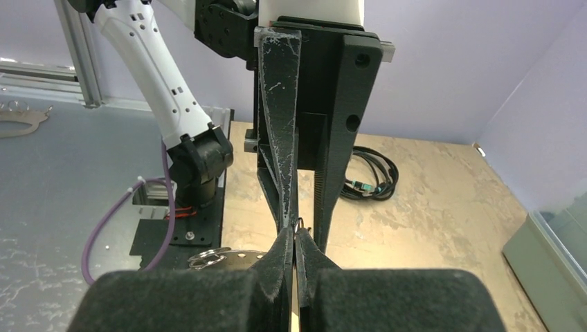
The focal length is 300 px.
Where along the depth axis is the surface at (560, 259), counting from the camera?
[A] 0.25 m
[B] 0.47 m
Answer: B
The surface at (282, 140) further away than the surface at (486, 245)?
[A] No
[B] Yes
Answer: A
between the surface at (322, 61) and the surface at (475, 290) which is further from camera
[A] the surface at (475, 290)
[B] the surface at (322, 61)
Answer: B
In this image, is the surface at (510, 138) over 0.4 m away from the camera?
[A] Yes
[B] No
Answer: A
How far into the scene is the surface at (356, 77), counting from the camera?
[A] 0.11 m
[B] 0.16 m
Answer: B
